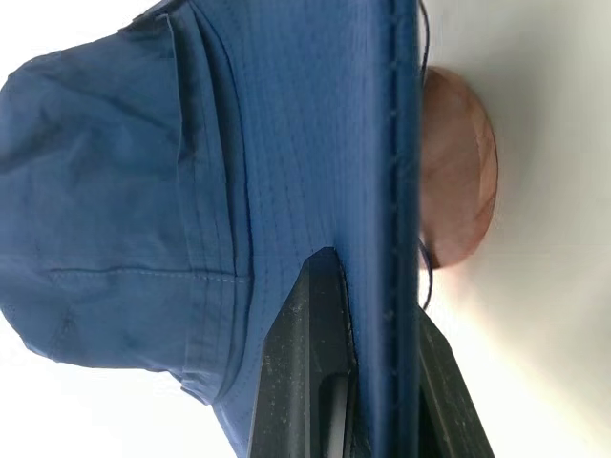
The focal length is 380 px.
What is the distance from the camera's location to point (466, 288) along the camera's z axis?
232mm

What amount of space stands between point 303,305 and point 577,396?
0.548 feet

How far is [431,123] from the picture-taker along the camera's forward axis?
9.22 inches

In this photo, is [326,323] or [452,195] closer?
[326,323]

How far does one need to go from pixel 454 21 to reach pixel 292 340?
222mm

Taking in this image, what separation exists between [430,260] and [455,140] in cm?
8.9

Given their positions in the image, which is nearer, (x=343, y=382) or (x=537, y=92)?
(x=343, y=382)

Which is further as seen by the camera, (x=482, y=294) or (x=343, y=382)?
(x=482, y=294)

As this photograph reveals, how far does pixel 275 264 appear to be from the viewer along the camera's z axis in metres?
0.129

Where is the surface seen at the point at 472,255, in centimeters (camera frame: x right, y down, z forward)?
(10.0, 1.5, 22.4)

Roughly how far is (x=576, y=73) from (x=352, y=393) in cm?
16.2

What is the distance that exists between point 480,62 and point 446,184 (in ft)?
0.227

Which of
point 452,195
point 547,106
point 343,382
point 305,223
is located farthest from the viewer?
point 452,195

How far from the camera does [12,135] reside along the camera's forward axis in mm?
186

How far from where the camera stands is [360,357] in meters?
0.062

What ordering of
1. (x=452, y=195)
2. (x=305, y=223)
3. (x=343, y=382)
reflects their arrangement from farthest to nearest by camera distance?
(x=452, y=195) → (x=305, y=223) → (x=343, y=382)

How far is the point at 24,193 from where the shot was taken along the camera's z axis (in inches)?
7.16

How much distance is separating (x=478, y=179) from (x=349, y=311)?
6.87 inches

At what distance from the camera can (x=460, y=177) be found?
0.220 metres

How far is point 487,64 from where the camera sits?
0.195 m

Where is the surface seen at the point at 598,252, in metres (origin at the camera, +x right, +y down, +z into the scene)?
(0.118, 0.009, 0.150)

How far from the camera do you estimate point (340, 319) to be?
6.8 cm

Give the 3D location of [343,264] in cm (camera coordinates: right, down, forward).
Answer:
(0.8, 0.7, 8.1)
